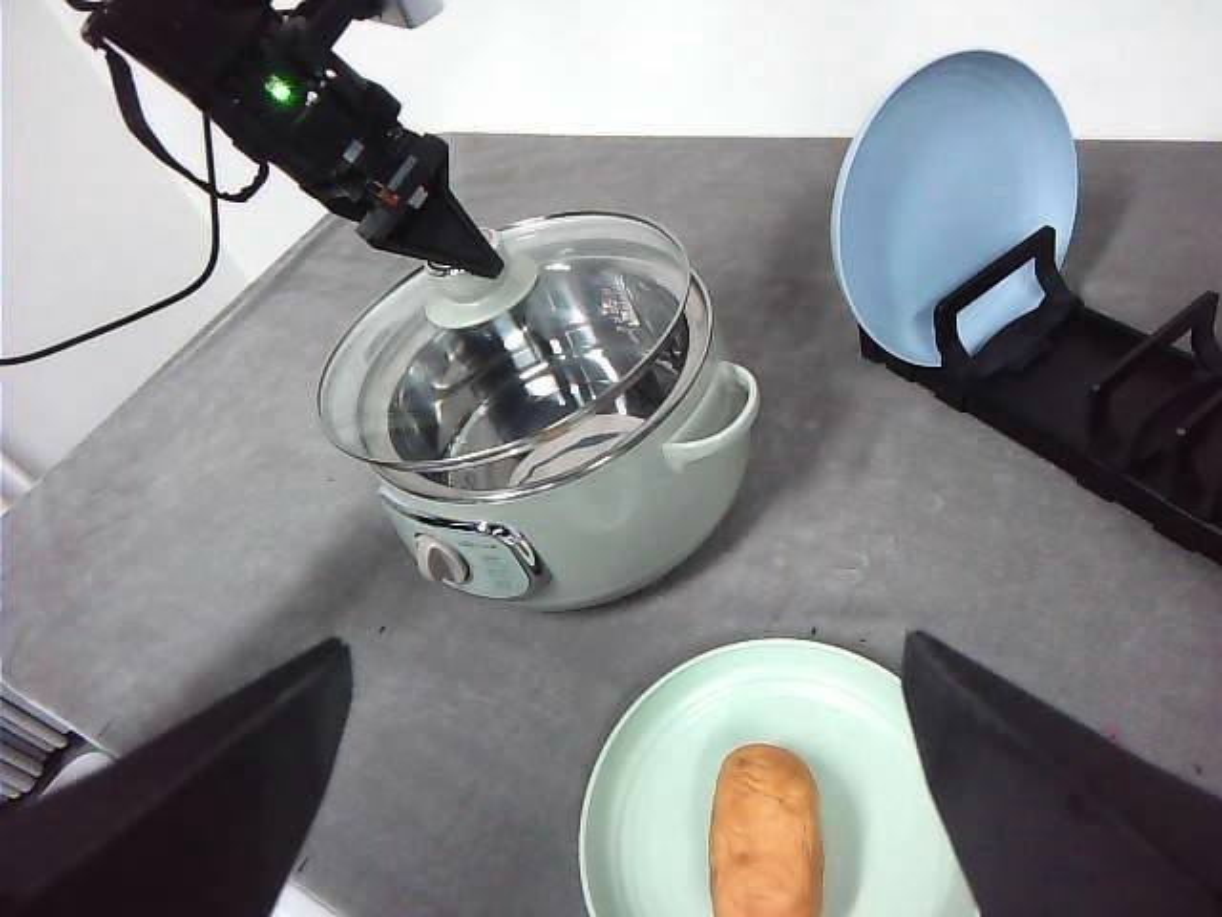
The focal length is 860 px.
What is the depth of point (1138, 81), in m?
0.70
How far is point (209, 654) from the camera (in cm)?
64.2
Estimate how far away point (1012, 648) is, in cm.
47.7
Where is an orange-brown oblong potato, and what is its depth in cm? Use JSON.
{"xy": [764, 831], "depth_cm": 39.7}
